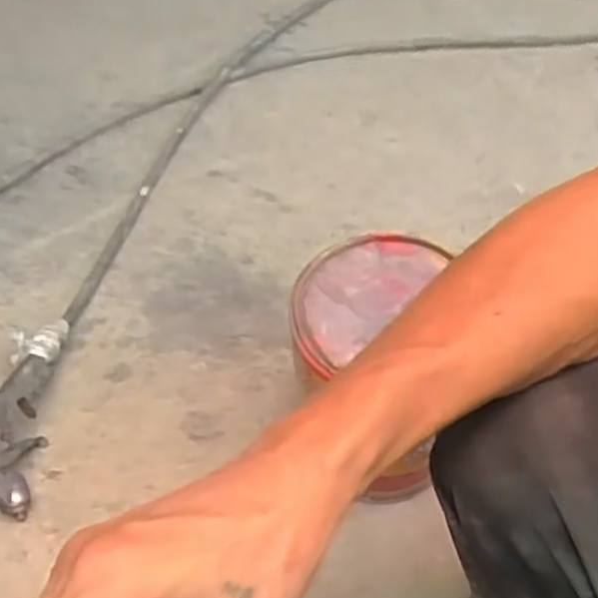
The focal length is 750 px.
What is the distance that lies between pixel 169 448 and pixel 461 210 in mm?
443

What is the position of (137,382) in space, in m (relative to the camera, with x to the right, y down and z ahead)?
(-0.171, 0.092, 0.812)

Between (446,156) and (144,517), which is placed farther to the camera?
(446,156)

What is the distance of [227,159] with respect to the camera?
3.192 ft

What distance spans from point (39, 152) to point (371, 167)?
41.8 centimetres

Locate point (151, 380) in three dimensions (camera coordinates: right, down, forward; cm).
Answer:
(-15.6, 9.0, 81.0)

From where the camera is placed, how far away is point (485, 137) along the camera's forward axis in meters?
0.954

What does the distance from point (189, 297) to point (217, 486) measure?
0.627 metres

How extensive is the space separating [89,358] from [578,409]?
0.631m

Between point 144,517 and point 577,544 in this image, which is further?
point 577,544

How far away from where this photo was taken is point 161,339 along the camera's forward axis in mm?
849

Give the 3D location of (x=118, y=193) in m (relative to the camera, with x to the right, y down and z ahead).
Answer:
(-0.214, -0.122, 0.952)

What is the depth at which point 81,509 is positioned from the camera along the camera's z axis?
2.384 feet

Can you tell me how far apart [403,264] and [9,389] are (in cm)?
40.1

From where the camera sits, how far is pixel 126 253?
926mm

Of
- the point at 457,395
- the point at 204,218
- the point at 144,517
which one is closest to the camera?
the point at 144,517

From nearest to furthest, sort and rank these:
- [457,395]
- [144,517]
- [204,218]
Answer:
[144,517], [457,395], [204,218]

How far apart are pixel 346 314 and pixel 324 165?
395 mm

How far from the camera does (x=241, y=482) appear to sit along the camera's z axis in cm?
26.3

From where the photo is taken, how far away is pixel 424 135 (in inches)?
38.29

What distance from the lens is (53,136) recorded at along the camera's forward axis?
1.014 metres

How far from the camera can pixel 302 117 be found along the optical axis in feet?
3.226

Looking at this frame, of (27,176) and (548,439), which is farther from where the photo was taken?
(27,176)
